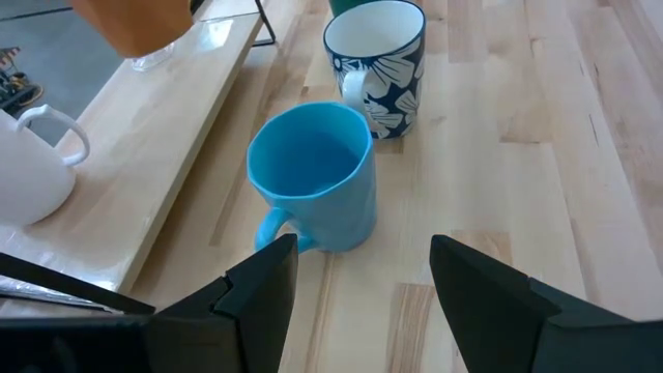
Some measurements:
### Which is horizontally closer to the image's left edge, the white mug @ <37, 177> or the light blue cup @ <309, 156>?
the white mug

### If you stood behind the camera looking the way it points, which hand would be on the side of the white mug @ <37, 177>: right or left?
left

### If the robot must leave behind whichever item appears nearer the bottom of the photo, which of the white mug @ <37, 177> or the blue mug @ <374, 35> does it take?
the blue mug

